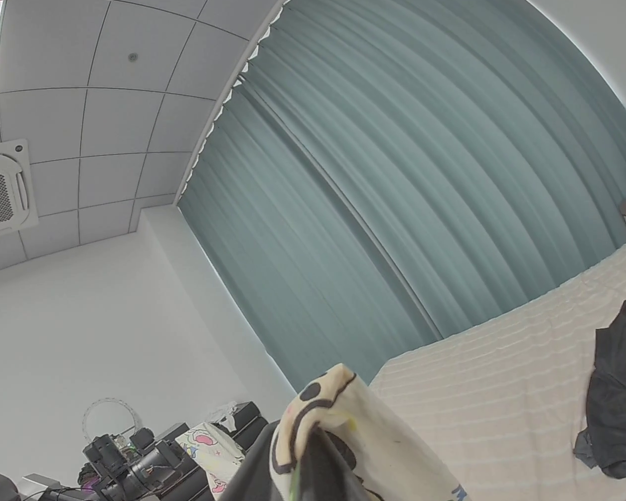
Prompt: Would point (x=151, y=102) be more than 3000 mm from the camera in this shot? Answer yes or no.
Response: No.

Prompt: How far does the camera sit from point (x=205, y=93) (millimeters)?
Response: 1984 mm.

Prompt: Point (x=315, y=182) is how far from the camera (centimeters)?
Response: 186.0 cm.

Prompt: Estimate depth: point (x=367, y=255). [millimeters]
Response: 1757 mm.

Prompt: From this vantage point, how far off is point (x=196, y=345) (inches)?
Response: 95.5 in.

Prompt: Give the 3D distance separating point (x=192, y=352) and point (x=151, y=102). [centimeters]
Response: 235.5 cm.

